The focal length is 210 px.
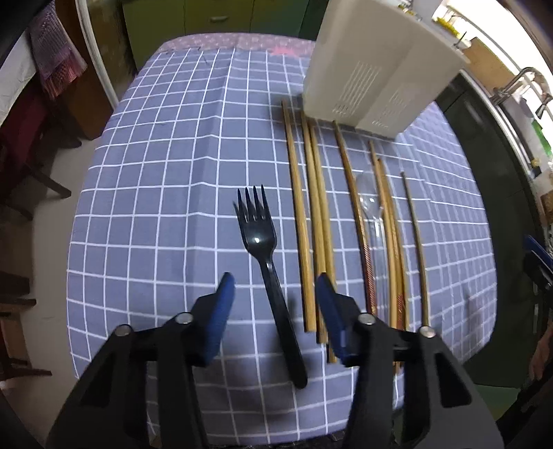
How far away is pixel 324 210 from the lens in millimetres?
189

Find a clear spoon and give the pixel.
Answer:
[372, 210]

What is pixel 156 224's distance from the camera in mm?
163

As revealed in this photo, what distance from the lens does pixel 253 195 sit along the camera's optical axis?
0.184 m

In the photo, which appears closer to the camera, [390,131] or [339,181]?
[339,181]

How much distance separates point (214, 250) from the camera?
0.165 meters

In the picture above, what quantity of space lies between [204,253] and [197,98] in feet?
0.613

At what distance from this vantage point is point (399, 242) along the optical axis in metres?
0.195

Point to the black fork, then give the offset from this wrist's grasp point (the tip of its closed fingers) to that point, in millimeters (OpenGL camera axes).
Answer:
(266,255), offset (-6, 11, -40)

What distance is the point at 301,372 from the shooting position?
0.471ft

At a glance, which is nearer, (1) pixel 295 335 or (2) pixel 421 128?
(1) pixel 295 335

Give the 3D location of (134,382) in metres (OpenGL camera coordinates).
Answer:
(-0.049, -0.054, -0.046)

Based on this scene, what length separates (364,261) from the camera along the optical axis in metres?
0.182

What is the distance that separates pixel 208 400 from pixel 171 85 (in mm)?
355

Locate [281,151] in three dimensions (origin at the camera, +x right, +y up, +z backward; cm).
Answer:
(0.7, 7.4, -20.4)

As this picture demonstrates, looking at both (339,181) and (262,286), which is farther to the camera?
(339,181)

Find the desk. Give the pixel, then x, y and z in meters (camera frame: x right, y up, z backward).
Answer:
[156, 193], at (-0.108, 0.030, -0.171)

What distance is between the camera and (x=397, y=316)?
170 millimetres

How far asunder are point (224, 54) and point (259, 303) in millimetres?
355

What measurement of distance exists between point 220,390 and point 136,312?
0.094 metres
